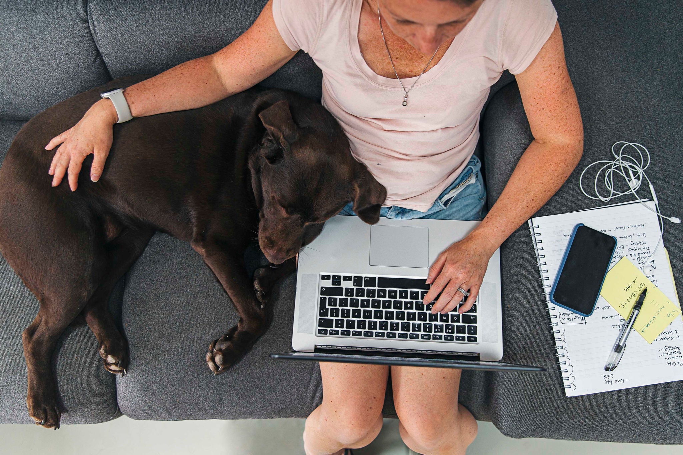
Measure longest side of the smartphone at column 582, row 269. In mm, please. 132
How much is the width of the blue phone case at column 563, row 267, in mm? 75
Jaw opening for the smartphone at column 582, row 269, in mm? 70
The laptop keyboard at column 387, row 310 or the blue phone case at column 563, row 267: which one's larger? laptop keyboard
